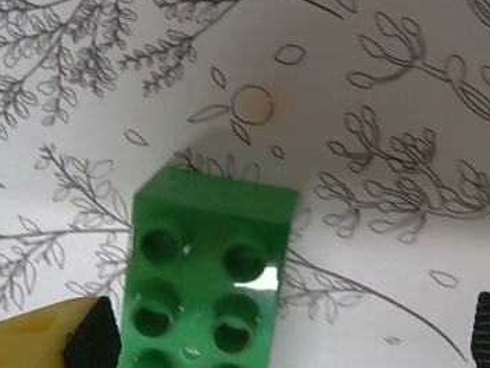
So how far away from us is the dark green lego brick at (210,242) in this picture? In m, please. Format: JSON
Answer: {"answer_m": 0.105}
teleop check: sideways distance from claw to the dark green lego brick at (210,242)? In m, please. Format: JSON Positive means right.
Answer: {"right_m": -0.016}
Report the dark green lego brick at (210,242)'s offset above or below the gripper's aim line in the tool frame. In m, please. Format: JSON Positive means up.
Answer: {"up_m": 0.005}
